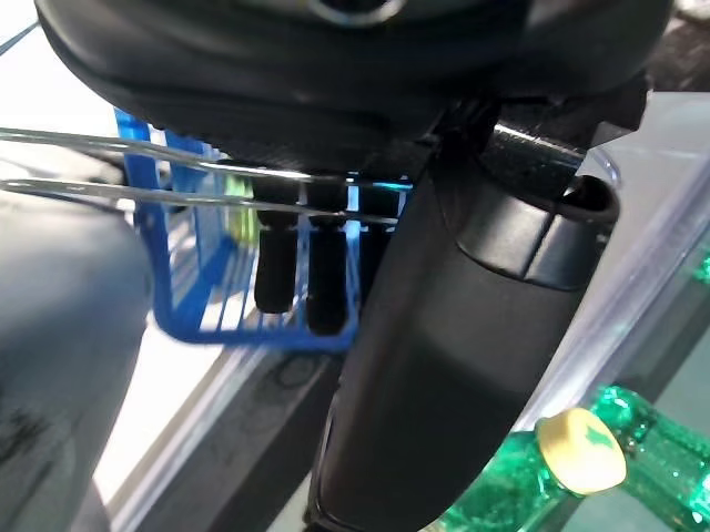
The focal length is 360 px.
Order the surface at 237,355 and the surface at 651,442 by distance to the camera: which is closest?
Answer: the surface at 651,442
What's the range from the camera to the surface at 557,365, in cm? Roughly is fine.
Answer: roughly 36cm
Depth estimate for the surface at 618,427, please. I need it in cm. Roughly is fine.
Answer: roughly 35cm
I want to know how far the surface at 662,448 is from the camera. I need it in cm. Roughly is fine.
Answer: roughly 32cm
